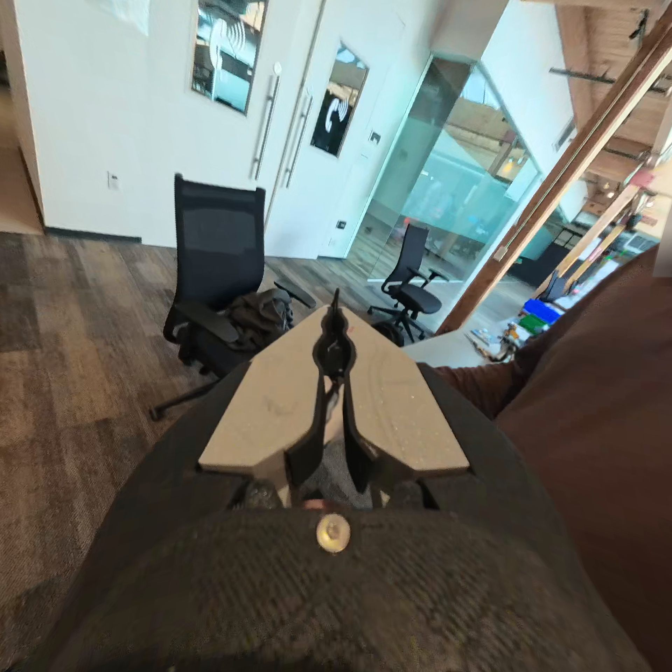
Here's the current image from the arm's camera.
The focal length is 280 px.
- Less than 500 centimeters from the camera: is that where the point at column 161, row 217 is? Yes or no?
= yes
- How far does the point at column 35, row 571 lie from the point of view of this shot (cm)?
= 80
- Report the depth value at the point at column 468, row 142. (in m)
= 3.43
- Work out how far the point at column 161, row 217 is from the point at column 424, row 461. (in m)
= 2.93
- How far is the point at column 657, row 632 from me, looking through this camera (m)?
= 0.18
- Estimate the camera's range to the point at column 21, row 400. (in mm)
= 1130
